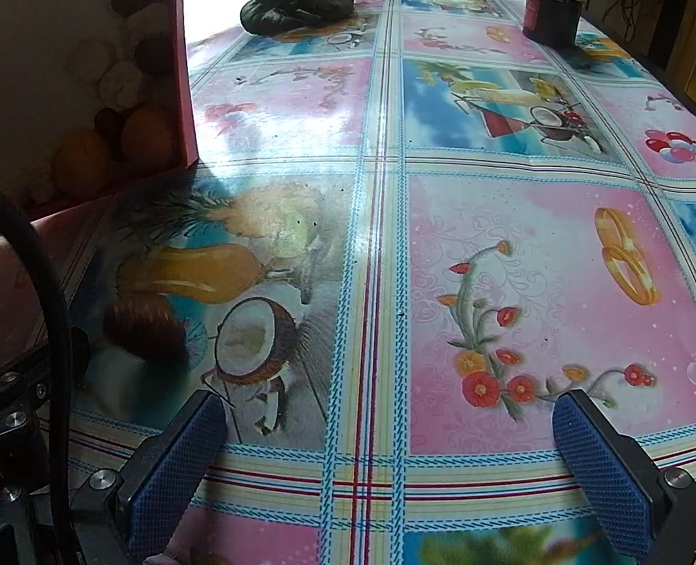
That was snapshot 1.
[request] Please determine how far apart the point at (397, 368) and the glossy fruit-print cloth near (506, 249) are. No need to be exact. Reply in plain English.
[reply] Estimated: 7 centimeters.
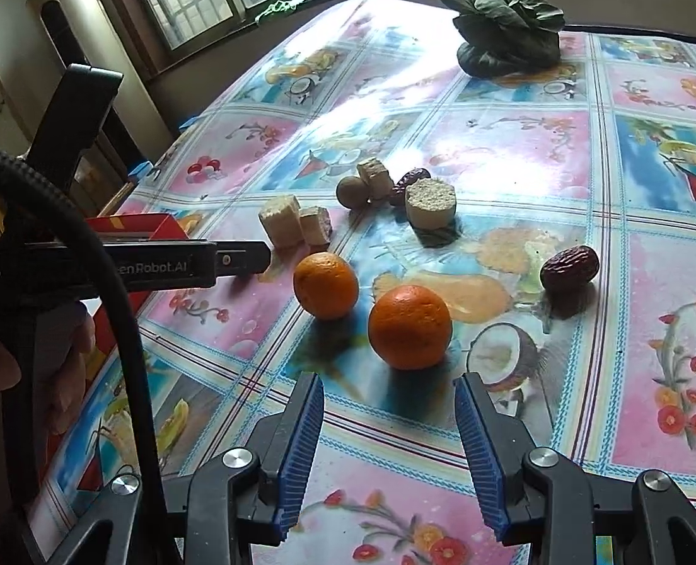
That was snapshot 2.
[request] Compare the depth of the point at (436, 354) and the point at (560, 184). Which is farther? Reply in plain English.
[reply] The point at (560, 184) is the more distant one.
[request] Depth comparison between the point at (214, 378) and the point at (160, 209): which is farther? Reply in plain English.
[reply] Looks like the point at (160, 209).
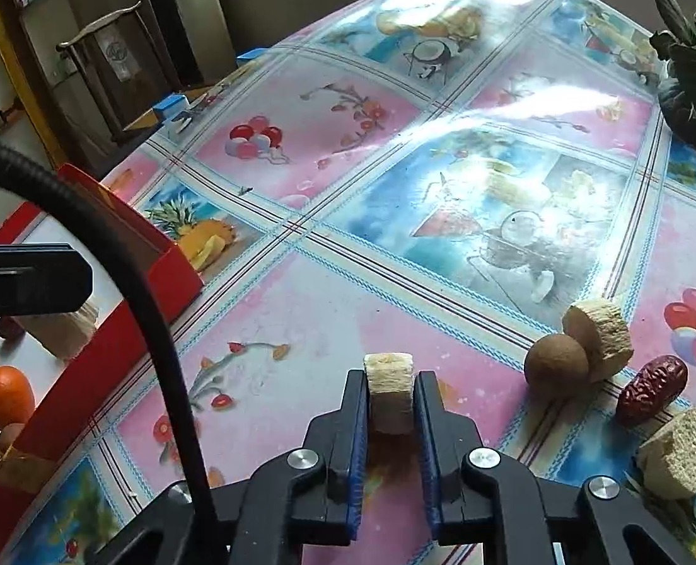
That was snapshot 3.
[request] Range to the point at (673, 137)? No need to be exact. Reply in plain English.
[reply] 20 centimeters or so.
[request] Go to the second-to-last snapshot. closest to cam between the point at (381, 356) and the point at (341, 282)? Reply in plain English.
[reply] Pretty sure it's the point at (381, 356).
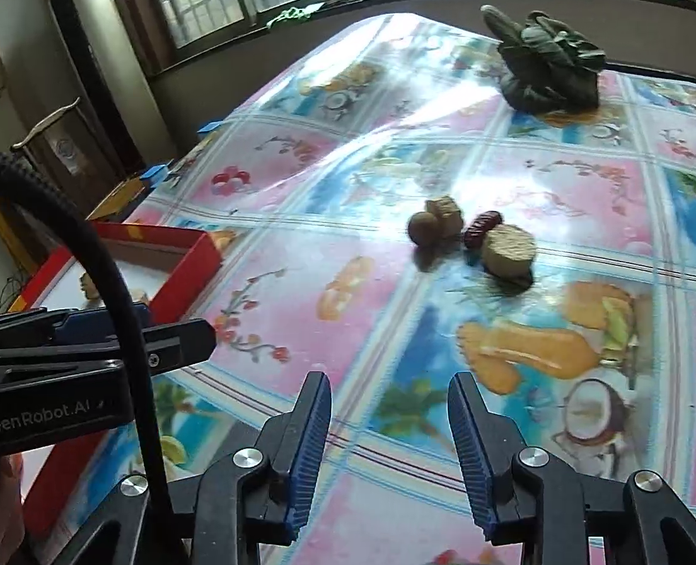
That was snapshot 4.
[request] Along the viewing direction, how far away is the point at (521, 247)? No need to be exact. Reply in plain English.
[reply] About 20 centimeters from the camera.
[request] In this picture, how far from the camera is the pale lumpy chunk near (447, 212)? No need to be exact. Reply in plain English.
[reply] 23 centimeters from the camera.
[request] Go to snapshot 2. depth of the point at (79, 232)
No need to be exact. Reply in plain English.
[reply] Estimated at 4 centimeters.
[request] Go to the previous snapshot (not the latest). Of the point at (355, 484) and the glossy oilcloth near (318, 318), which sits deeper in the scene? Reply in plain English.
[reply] The more distant is the glossy oilcloth near (318, 318).
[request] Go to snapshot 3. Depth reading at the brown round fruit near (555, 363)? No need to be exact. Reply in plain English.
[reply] Maybe 11 centimeters.
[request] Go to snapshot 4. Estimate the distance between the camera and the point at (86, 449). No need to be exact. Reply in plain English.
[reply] Around 20 centimeters.
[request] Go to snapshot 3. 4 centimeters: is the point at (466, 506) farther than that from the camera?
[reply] yes
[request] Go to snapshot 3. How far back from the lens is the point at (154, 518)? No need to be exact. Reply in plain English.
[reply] About 6 centimeters.
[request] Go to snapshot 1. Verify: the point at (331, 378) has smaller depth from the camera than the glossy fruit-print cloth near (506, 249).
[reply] yes
